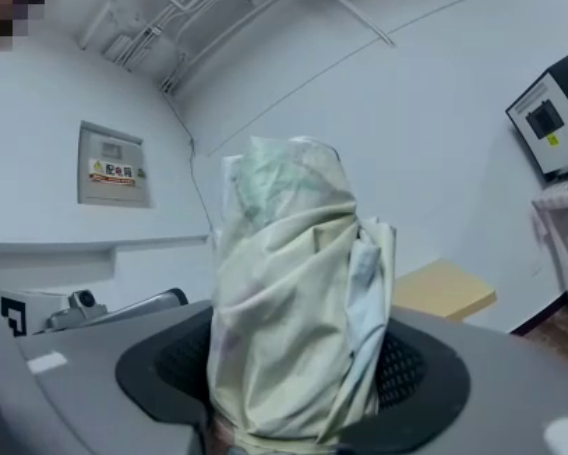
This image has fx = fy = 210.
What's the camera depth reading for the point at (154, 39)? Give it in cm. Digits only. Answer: 118.6
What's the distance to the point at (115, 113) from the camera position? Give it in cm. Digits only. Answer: 111.2
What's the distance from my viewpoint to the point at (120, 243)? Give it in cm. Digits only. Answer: 96.0
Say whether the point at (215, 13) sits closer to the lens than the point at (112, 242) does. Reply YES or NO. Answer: NO
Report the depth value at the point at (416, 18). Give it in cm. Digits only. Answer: 90.4
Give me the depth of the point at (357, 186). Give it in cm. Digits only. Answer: 117.3
